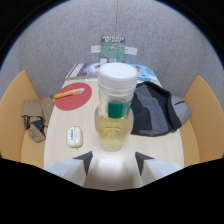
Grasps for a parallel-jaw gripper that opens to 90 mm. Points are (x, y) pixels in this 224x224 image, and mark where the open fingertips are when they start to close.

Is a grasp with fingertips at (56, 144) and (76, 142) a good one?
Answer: No

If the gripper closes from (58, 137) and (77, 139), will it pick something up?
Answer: No

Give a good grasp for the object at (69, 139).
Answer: [[64, 138], [86, 136]]

